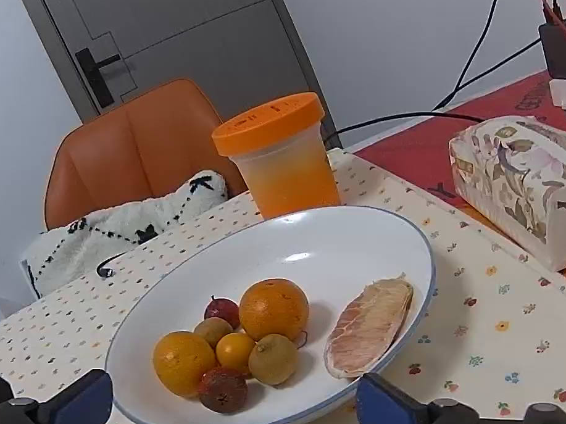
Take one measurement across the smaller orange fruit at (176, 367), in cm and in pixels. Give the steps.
Physical size ≈ 3.4 cm
Endpoints: (165, 385), (198, 335)
Apparent size = sqrt((198 - 165)^2 + (385 - 335)^2) = 60 px
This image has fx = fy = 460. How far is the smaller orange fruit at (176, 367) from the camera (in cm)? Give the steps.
Depth = focal length * physical size / apparent size = 460 * 3.4 / 60 = 26.1 cm
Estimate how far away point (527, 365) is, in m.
0.18
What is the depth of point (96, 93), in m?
1.52
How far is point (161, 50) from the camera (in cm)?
151.7
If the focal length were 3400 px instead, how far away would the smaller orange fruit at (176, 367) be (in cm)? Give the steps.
Depth = focal length * physical size / apparent size = 3400 * 3.4 / 60 = 192.7 cm
